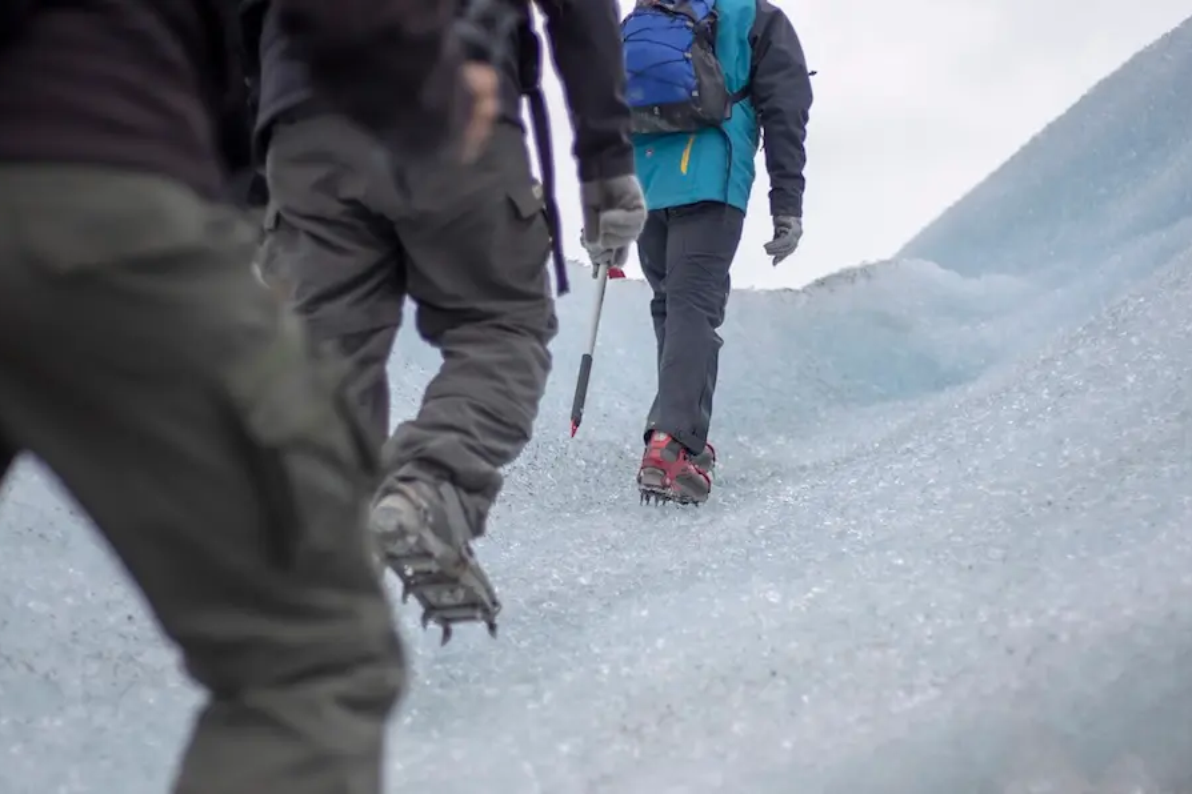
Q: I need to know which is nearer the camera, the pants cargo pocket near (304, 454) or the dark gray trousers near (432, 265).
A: the pants cargo pocket
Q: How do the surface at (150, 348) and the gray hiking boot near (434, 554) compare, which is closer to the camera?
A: the surface at (150, 348)
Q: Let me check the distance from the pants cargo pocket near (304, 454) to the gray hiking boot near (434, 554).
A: 1.31 m
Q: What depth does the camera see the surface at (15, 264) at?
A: 1.94 m
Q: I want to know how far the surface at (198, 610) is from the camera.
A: 2.01 m
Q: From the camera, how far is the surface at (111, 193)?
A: 1.98 m
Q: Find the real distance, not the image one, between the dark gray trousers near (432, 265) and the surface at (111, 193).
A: 1.48 m
